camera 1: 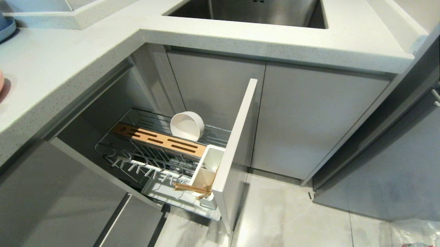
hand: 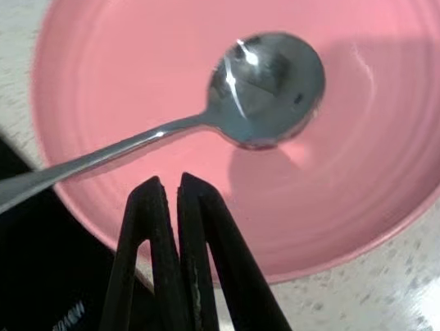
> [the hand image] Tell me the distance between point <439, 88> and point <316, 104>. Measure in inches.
Approximately 1.8 inches
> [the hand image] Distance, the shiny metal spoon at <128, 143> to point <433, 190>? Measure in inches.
Approximately 5.1 inches
